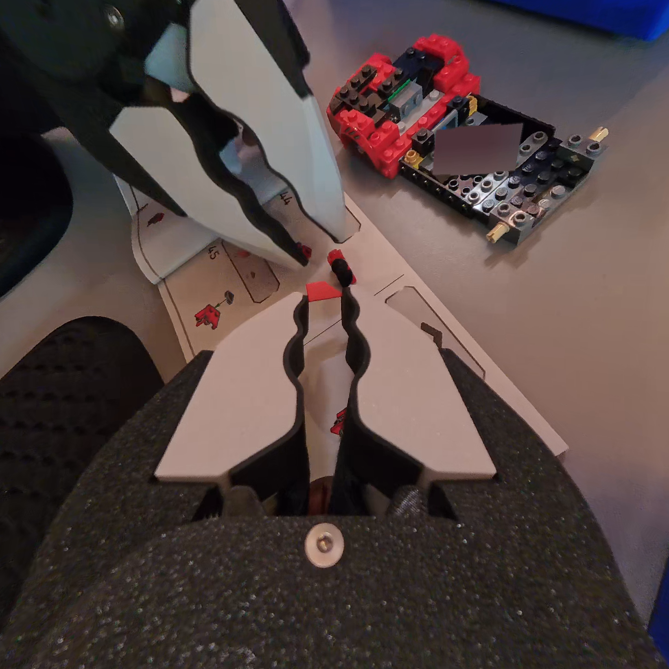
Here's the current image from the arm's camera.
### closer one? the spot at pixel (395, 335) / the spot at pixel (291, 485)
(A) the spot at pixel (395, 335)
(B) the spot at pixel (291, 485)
A

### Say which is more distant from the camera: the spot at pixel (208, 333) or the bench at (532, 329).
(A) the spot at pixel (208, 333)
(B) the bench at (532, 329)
A

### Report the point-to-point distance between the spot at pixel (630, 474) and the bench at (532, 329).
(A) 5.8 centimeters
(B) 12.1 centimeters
A

